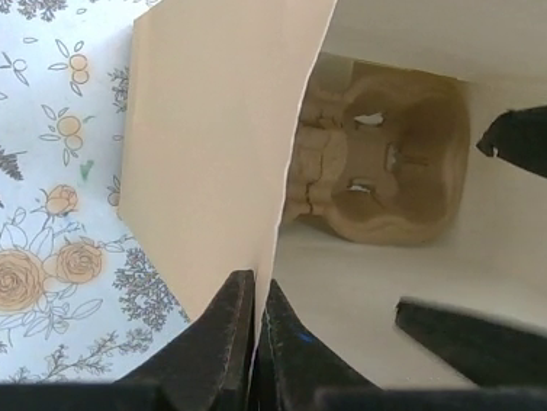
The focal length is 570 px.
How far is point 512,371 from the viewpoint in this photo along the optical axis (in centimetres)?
9.7

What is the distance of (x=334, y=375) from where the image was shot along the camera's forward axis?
82 mm

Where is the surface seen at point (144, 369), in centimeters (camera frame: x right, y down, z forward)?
(-1.9, 2.5, 8.4)

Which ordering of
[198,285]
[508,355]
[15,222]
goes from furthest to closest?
[15,222], [198,285], [508,355]

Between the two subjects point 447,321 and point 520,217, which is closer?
point 447,321

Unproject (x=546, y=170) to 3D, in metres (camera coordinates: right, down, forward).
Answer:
(0.066, -0.008, 0.139)

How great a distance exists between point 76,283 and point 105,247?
28mm

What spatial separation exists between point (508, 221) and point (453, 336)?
0.213 meters

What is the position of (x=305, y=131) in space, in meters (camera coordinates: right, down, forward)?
(0.018, -0.041, 0.321)

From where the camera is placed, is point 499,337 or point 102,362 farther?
point 102,362

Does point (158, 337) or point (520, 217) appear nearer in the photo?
point (520, 217)

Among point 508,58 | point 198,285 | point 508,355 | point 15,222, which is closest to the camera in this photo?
point 508,355

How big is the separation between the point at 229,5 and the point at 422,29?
0.328 feet

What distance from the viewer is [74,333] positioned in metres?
0.350

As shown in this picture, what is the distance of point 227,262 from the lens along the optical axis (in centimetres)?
15.2

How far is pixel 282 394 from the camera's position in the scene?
72 millimetres

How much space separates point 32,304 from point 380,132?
0.771 feet

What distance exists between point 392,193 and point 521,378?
262mm

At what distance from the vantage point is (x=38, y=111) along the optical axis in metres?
0.322

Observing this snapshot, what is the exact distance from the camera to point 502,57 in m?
0.247

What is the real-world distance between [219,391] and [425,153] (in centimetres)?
29.4

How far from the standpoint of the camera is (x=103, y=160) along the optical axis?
34.0 centimetres

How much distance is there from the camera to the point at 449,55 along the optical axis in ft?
0.877
